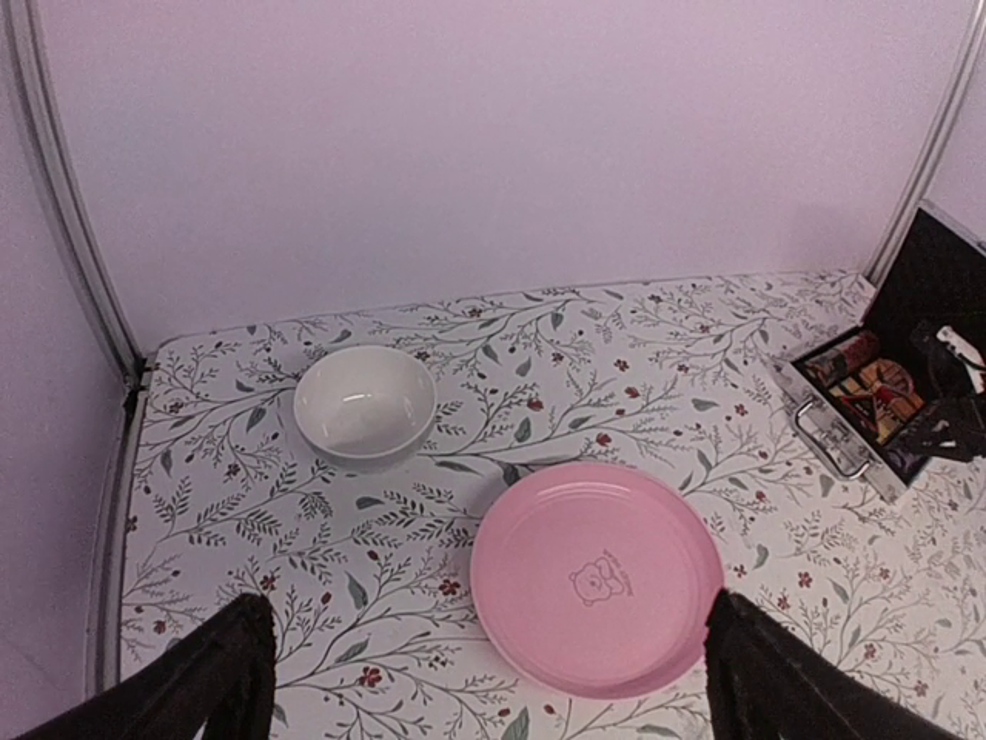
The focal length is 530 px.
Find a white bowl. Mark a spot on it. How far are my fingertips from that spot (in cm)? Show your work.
Where the fingertips would meet: at (490, 628), depth ≈ 9.4 cm
White bowl: at (365, 401), depth ≈ 45.2 cm
Forward = object depth − fingertip depth = 45.2 − 9.4 = 35.8 cm
Right of the fingertips ≈ -10.8 cm
Down from the fingertips ≈ -1.8 cm
Distance = √(forward² + right² + down²) = √(35.8² + (-10.8)² + (-1.8)²) = 37.4 cm
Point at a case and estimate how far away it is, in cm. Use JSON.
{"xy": [863, 401], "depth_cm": 49.0}
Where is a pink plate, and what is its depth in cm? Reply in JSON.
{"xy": [593, 578], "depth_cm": 37.4}
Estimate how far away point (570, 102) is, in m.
0.470
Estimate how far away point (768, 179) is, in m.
0.602
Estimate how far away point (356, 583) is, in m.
0.360
